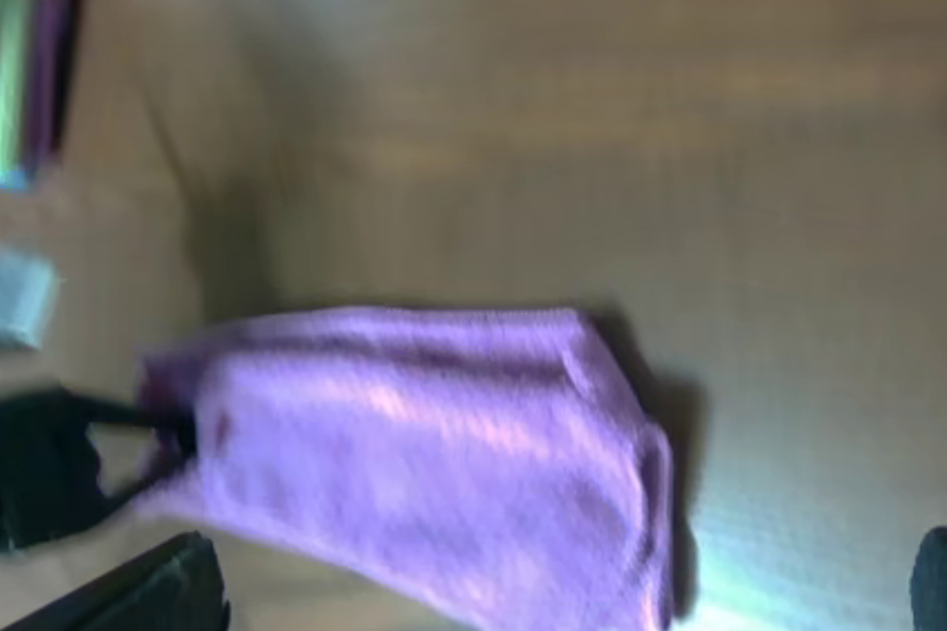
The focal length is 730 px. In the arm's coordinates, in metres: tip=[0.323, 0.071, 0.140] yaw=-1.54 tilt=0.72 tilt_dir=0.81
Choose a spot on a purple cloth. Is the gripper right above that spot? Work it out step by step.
Purple cloth: pixel (436, 447)
Going straight down, the gripper lands at: (816, 463)
Gap right in the picture ~ -0.146 m
Gap up in the picture ~ -0.004 m
Picture right, in the arm's axes = (cos(yaw), sin(yaw)) = (cos(-1.54), sin(-1.54)) = (0.031, -1.000)
Picture up, in the arm's axes = (-sin(yaw), cos(yaw)) = (1.000, 0.031)
Move = gap right * picture right + gap up * picture up = -0.146 * (0.031, -1.000) + (-0.004) * (1.000, 0.031) = (-0.009, 0.146) m
Target = tip + move = (0.323, 0.071) + (-0.009, 0.146) = (0.314, 0.217) m
Length of the move = sqrt((-0.009)**2 + 0.146**2) = 0.146 m
Lined up (within 0.02 m)? 0.146 >= 0.02, so no
